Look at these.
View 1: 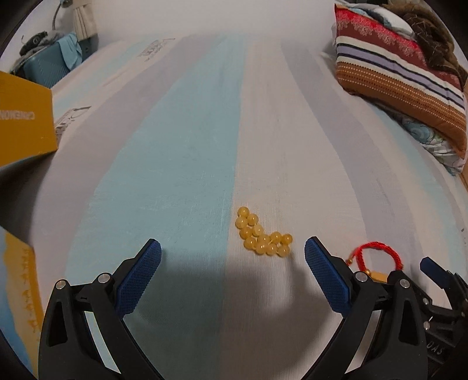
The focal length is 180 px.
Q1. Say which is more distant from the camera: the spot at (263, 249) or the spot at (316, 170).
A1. the spot at (316, 170)

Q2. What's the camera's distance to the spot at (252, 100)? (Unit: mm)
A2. roughly 294 millimeters

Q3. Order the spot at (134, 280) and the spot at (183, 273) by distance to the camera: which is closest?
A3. the spot at (134, 280)

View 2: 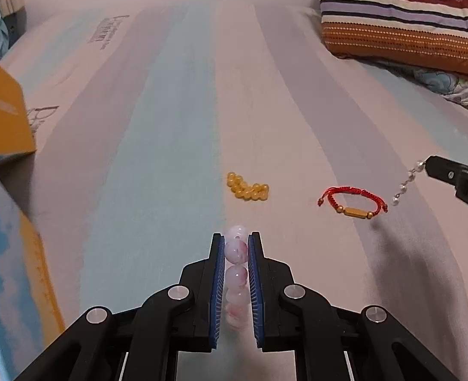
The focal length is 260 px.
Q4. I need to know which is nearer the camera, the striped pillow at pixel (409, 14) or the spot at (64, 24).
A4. the striped pillow at pixel (409, 14)

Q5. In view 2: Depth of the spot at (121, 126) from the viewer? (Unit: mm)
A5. roughly 387 millimeters

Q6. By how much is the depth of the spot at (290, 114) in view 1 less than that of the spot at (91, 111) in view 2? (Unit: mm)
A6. 137 millimeters

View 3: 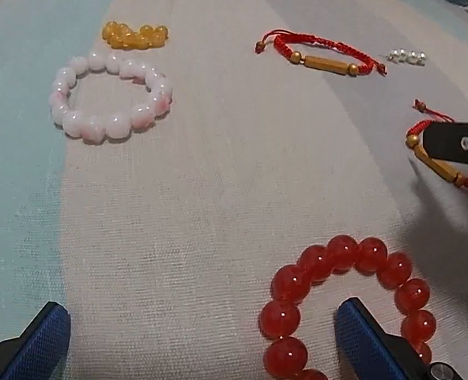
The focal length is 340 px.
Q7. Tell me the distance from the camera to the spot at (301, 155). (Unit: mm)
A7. roughly 156 millimeters

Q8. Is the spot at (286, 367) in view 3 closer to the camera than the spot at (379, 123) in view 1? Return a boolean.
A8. true

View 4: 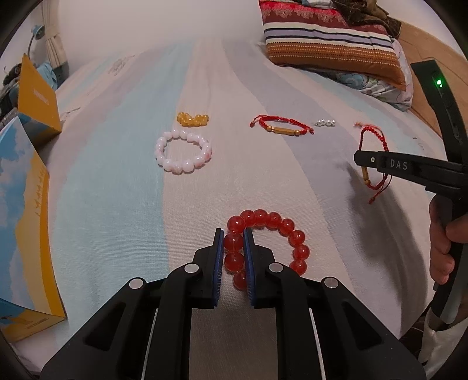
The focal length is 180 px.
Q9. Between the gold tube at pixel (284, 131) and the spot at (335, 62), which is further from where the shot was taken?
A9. the spot at (335, 62)

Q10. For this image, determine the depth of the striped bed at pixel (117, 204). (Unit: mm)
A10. roughly 152 millimeters

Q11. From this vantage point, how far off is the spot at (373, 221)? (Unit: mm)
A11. roughly 157 millimeters

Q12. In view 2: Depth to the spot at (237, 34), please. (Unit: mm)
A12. roughly 692 millimeters

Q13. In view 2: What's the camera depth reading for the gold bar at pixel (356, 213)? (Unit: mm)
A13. roughly 290 millimeters

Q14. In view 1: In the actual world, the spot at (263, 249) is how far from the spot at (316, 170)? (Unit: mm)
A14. roughly 123 millimeters

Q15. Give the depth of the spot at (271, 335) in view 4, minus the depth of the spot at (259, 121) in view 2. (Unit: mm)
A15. -317 millimeters

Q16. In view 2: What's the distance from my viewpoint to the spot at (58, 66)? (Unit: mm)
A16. roughly 562 millimeters

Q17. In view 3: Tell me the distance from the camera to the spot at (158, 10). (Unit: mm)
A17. roughly 254 millimeters

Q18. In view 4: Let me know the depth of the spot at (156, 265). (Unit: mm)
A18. roughly 124 millimeters

